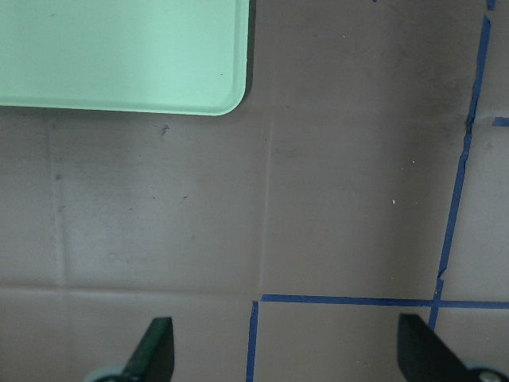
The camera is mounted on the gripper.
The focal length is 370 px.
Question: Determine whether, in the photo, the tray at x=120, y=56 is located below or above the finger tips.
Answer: above

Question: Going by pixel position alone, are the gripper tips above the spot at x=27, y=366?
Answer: yes

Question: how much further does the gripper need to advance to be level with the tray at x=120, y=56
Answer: 25.7 cm

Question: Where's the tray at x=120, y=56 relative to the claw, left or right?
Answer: left

